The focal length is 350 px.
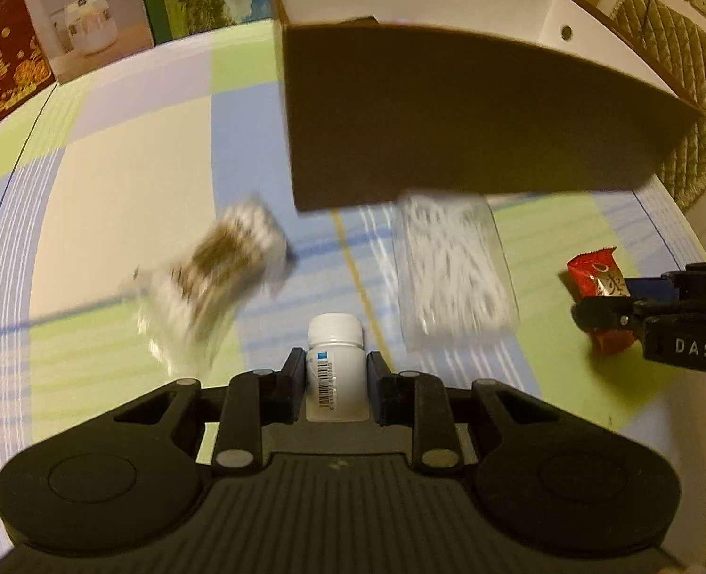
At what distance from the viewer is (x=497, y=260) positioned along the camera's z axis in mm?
180

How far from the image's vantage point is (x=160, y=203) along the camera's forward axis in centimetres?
20.2

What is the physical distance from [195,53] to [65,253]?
0.253 meters

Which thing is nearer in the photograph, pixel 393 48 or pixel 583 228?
pixel 393 48

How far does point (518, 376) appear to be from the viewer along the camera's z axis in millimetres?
176

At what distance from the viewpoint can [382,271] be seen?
197 mm

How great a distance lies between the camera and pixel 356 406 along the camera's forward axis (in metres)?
0.137

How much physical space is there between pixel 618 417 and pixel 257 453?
221 millimetres

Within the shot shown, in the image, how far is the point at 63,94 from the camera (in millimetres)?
251

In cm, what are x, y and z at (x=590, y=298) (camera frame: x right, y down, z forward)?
(14.4, 0.8, 17.6)

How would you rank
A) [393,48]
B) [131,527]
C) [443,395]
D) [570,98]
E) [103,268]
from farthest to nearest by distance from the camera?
[103,268]
[570,98]
[393,48]
[443,395]
[131,527]

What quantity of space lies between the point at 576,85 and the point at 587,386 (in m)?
0.173

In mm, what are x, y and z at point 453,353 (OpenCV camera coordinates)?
(53, 36, 179)

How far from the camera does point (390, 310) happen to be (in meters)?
0.187

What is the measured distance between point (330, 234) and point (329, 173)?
0.040 meters

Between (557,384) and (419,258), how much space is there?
0.113 meters

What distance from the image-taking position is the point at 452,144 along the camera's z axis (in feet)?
0.561

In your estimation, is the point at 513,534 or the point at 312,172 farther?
the point at 312,172

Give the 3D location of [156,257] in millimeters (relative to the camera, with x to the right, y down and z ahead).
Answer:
(-117, -17, 186)

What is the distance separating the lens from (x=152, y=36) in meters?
0.277

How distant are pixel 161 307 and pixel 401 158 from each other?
0.148 meters

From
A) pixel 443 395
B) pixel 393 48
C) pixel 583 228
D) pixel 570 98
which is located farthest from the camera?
pixel 583 228
